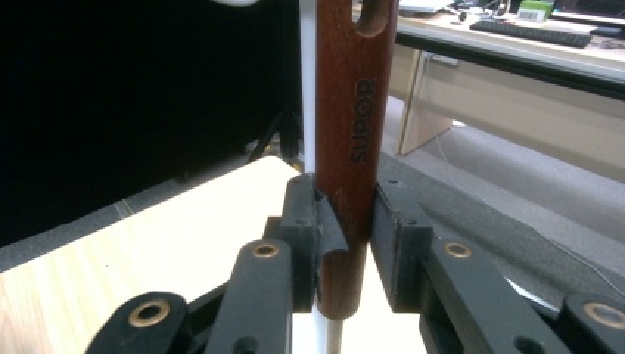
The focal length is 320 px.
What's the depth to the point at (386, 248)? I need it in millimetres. 82 millimetres.
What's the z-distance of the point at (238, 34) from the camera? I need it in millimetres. 1141 millimetres.
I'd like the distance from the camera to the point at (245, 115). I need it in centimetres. 136.2 centimetres.
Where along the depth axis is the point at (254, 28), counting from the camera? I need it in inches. 46.1 inches.
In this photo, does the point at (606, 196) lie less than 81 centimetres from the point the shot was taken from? No.
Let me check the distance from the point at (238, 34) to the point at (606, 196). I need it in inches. 78.6 inches.
